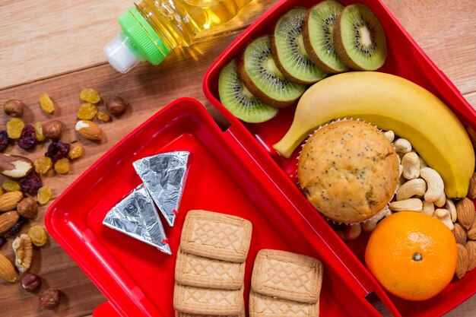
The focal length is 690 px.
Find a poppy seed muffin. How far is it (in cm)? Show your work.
Location: (348, 171)
Opposite edges: (333, 122), (363, 220)
Size in pixels = sqrt((363 - 333)^2 + (220 - 122)^2) = 102 px
True size: about 6.5 cm
Distance from the camera = focal length * true size / size in pixels = 690 * 6.5 / 102 = 44.0 cm
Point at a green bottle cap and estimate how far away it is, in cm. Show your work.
Location: (143, 36)
Opposite edges: (124, 12), (162, 60)
Size in pixels = sqrt((162 - 124)^2 + (60 - 12)^2) = 61 px
True size: about 4.2 cm
Distance from the camera = focal length * true size / size in pixels = 690 * 4.2 / 61 = 47.5 cm
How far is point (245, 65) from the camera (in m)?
0.481
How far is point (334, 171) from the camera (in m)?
0.442
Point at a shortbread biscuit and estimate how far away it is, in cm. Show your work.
Location: (287, 276)
Opposite edges: (253, 268), (321, 283)
Size in pixels = sqrt((321 - 253)^2 + (283 - 268)^2) = 70 px
True size: about 4.9 cm
Distance from the camera = focal length * true size / size in pixels = 690 * 4.9 / 70 = 48.3 cm
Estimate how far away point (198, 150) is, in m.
0.524
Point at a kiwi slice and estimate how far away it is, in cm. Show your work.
Location: (293, 49)
Opposite edges: (284, 14), (303, 84)
Size in pixels = sqrt((303 - 284)^2 + (84 - 14)^2) = 73 px
True size: about 5.0 cm
Distance from the camera = focal length * true size / size in pixels = 690 * 5.0 / 73 = 47.3 cm
